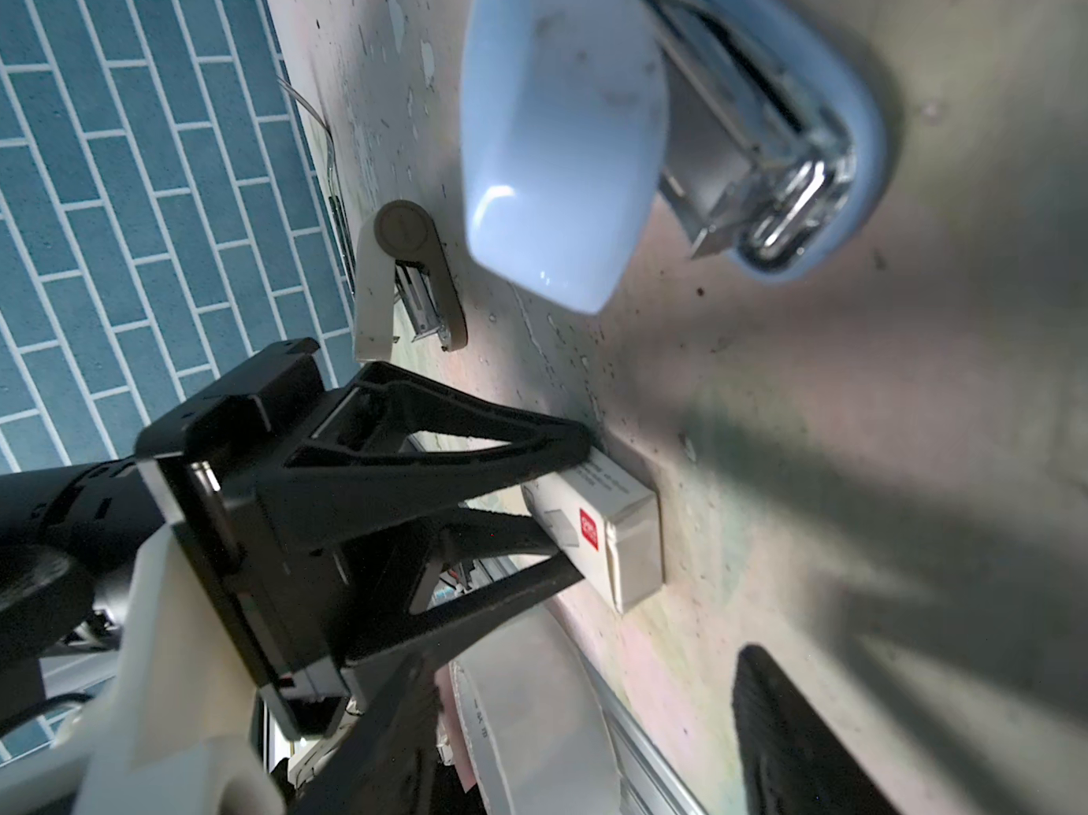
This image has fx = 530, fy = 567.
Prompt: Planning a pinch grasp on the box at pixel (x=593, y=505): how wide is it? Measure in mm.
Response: 37 mm wide.

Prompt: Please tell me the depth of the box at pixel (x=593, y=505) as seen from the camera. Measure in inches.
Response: Close to 5.2 in.

